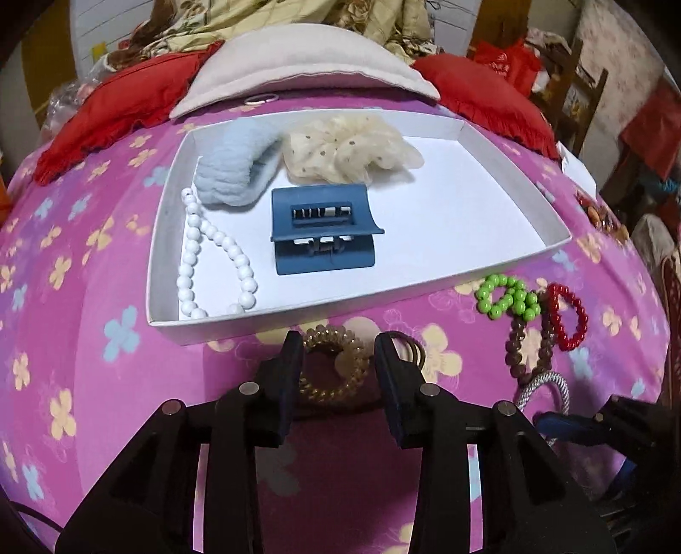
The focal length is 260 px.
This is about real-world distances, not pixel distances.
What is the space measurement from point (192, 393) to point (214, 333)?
0.038 metres

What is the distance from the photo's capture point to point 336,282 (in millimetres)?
162

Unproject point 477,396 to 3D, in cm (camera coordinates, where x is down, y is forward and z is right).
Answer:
(7.0, 13.0, 8.4)

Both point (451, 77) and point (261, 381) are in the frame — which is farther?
point (451, 77)

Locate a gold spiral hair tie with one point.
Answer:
[330, 367]

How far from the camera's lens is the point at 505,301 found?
0.159m

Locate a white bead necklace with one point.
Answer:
(200,256)

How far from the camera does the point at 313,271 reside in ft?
0.533

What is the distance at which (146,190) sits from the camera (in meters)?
0.198

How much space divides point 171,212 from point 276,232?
0.284ft

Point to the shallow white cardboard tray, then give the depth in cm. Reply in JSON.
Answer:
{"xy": [507, 179], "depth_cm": 24.3}

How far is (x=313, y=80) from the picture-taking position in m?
0.310

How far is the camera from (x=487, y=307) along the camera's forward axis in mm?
156

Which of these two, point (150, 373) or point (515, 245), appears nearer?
point (150, 373)

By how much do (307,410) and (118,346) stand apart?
0.129 metres

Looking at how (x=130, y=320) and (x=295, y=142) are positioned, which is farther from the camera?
(x=295, y=142)

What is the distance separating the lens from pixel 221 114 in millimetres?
290

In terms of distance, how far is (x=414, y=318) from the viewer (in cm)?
15.5

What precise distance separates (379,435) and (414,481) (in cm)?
3.5

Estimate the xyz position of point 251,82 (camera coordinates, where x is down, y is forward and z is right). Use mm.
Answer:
(-277, 279, -120)
